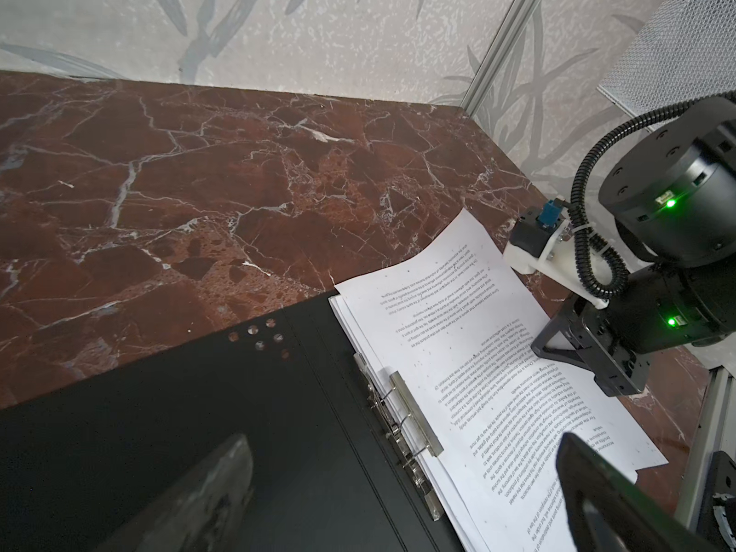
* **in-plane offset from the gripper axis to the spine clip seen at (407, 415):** Right: 0.5 cm and down: 12.5 cm.
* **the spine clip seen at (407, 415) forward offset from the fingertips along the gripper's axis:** 11.9 cm.
